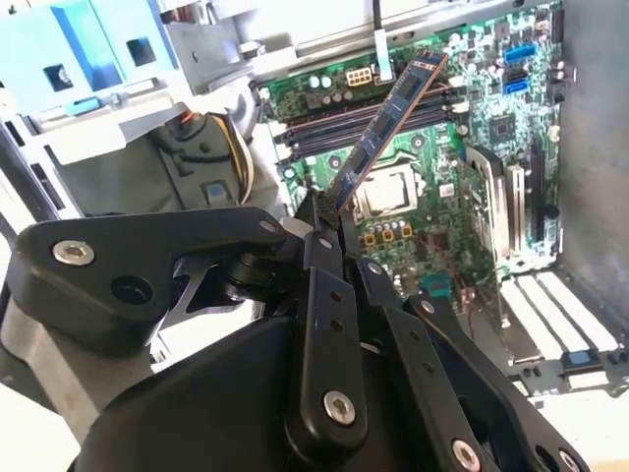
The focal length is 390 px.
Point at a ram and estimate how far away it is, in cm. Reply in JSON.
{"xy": [387, 123], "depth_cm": 14.8}
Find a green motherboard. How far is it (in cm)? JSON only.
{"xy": [462, 187], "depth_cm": 34.4}
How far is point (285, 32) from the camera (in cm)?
32.0
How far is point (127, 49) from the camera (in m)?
0.173
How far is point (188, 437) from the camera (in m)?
0.055
